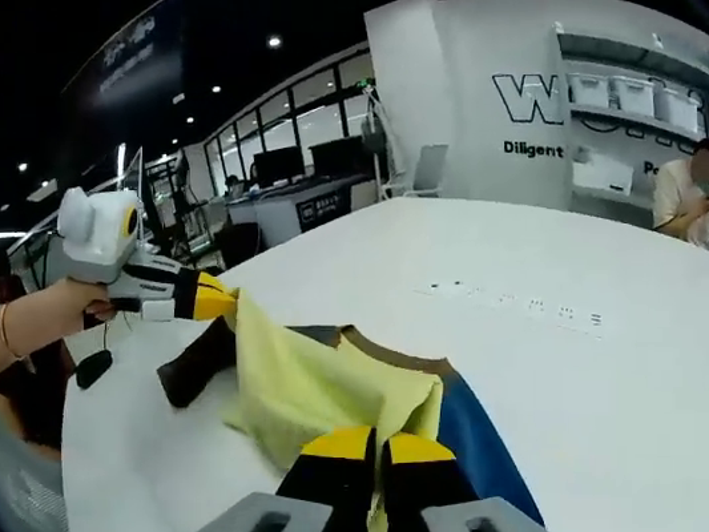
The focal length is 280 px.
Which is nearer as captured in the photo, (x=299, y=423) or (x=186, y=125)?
(x=299, y=423)

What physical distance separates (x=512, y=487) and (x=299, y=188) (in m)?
2.375

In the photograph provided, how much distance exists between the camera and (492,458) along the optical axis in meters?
0.141

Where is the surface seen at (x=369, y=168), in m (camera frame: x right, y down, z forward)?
(0.130, -0.940, 2.576)

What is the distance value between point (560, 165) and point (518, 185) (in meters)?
0.444

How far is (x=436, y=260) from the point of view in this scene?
1.540 ft

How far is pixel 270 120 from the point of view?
13.861 ft

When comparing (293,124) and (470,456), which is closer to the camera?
(470,456)

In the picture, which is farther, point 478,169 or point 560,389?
point 478,169

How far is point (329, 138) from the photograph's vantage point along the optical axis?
3701 mm

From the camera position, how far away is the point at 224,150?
5332mm

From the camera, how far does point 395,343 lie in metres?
0.286

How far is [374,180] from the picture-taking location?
8.381 feet

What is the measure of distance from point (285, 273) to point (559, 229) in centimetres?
62.2

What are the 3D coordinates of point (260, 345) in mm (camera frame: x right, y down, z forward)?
(-72, 58, 198)

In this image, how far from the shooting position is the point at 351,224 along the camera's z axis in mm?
800

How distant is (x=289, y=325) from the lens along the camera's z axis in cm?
36.1

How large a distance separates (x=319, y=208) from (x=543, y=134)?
1986 mm

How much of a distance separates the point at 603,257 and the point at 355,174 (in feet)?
7.520

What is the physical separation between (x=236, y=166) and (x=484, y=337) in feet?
19.773

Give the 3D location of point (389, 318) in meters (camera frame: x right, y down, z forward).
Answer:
(0.042, 0.063, 0.334)

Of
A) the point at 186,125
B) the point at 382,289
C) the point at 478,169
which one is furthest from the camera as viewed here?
the point at 186,125

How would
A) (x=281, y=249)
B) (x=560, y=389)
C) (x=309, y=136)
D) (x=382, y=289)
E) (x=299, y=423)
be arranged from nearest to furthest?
(x=299, y=423), (x=560, y=389), (x=382, y=289), (x=281, y=249), (x=309, y=136)
